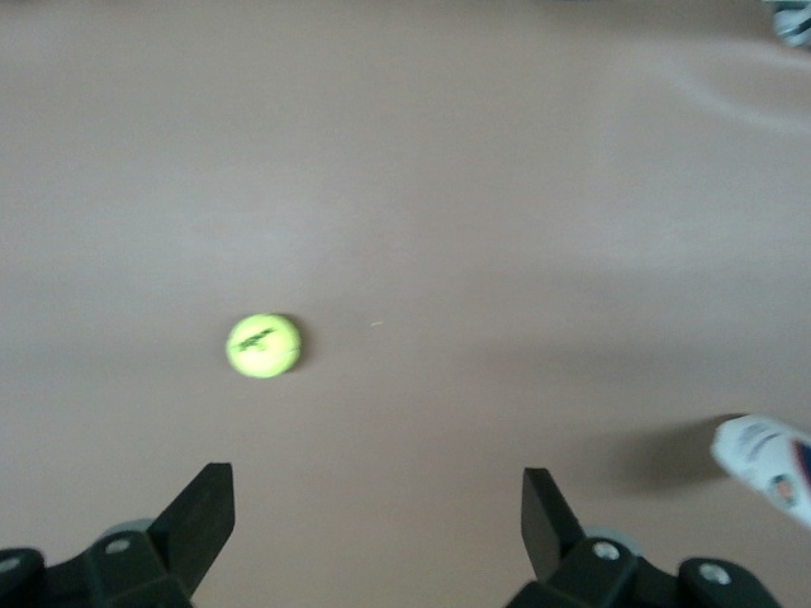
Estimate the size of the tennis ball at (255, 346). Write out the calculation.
True span: about 7.5 cm
Edges: (227, 346), (299, 346)
Span in pixels = 299 - 227 = 72 px
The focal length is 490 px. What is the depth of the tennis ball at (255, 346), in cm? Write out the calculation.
Distance = focal length * true span / span in pixels = 490 * 7.5 / 72 = 51.0 cm
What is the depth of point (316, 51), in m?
0.531
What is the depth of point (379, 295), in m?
0.557
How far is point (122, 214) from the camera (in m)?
0.557
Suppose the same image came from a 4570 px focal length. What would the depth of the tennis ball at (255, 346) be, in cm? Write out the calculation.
Distance = focal length * true span / span in pixels = 4570 * 7.5 / 72 = 476.0 cm
